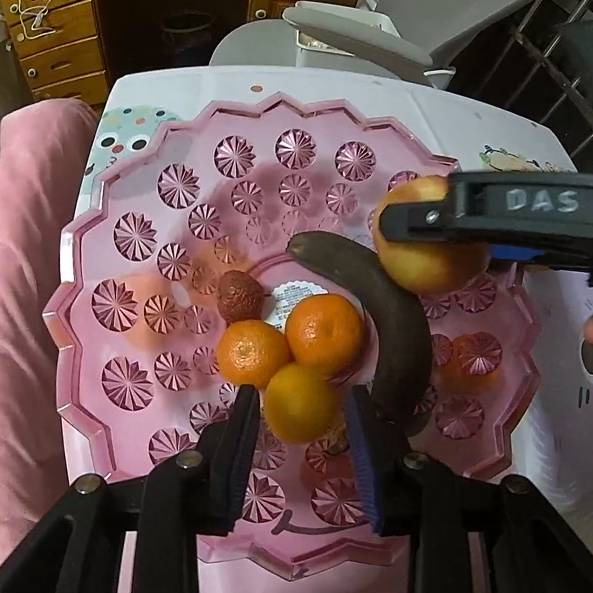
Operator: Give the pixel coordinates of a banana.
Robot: (377, 316)
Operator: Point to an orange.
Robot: (301, 401)
